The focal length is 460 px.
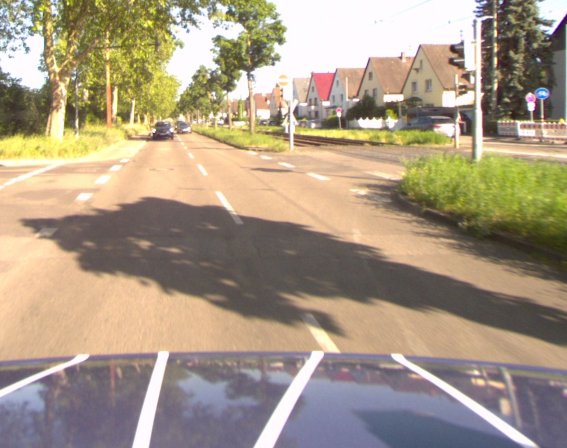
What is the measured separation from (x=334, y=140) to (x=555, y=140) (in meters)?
13.1

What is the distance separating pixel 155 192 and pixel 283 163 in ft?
27.3

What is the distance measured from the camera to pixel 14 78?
2712 centimetres

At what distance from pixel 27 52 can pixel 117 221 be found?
18795mm

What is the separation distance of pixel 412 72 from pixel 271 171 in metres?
51.1

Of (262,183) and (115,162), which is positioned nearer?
(262,183)

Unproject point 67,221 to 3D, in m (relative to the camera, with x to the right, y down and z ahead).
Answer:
(-3.51, 0.05, 7.01)

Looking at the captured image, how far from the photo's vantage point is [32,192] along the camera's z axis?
9261 millimetres

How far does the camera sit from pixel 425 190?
810cm

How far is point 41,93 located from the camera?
36119mm

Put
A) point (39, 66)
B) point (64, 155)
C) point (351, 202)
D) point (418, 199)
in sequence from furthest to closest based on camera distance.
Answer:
point (39, 66) → point (64, 155) → point (351, 202) → point (418, 199)

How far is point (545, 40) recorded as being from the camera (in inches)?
1448

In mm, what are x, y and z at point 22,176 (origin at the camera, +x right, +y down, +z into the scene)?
(-7323, -1128, 11587)

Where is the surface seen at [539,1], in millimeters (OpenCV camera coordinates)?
(18685, -16881, 37635)

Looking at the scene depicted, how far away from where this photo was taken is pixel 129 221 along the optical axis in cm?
725

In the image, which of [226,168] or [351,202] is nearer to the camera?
[351,202]

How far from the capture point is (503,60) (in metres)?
38.6

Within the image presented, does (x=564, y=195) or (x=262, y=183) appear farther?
(x=262, y=183)

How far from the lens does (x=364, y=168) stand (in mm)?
15997

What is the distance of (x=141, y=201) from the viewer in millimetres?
8936

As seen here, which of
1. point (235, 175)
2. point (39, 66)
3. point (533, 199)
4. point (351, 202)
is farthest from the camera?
point (39, 66)

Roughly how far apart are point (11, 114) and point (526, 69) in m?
37.2

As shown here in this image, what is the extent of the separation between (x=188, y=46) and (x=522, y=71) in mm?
25461
